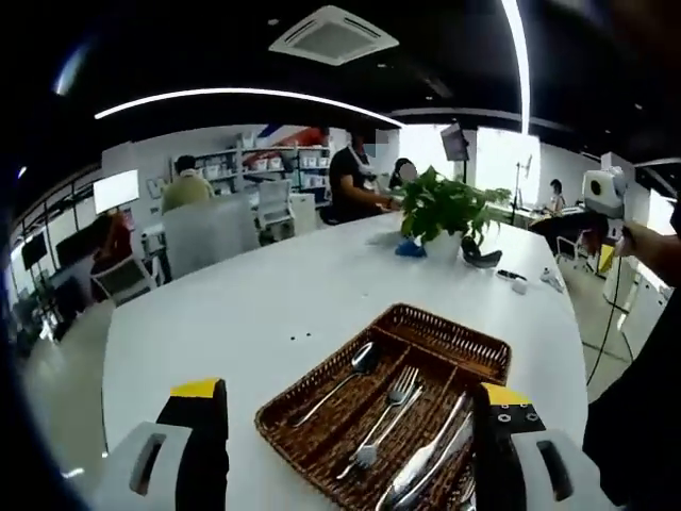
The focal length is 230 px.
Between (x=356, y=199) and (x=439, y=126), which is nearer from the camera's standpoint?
(x=356, y=199)

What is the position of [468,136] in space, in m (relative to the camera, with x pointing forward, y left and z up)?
(3.910, -2.633, 3.154)

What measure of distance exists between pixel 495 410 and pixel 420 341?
0.36m

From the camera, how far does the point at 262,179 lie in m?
3.97

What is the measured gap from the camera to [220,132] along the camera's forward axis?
10.427ft

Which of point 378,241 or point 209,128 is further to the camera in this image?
point 209,128

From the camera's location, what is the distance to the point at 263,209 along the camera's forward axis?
2.36 metres

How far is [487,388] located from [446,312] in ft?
1.46

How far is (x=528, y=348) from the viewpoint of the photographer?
14.18 inches

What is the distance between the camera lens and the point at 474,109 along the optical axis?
2.91 metres

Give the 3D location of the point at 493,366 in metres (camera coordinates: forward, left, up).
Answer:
(0.328, -0.255, -0.166)

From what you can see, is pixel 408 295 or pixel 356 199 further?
pixel 356 199

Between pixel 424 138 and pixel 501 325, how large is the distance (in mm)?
5390

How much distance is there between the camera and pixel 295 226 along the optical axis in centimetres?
276.1

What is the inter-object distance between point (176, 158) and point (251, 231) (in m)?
3.85

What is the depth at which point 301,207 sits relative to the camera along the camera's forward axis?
2.73m

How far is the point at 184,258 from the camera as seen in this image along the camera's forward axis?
30.41 inches

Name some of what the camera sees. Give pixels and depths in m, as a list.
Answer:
- spoon (364, 358): 0.360 m
- tray (309, 383): 0.292 m
